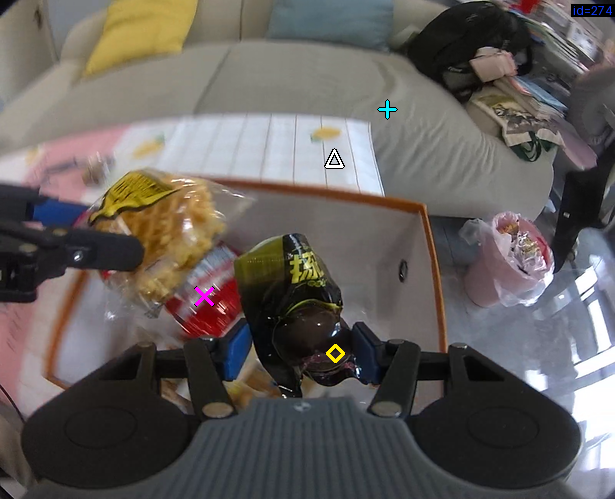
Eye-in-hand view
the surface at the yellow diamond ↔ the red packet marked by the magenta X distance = 15.0 centimetres
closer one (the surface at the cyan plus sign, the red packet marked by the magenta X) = The red packet marked by the magenta X
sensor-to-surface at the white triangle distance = 44.4 centimetres
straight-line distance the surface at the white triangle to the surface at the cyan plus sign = 25.1 centimetres
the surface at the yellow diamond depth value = 12.7 centimetres
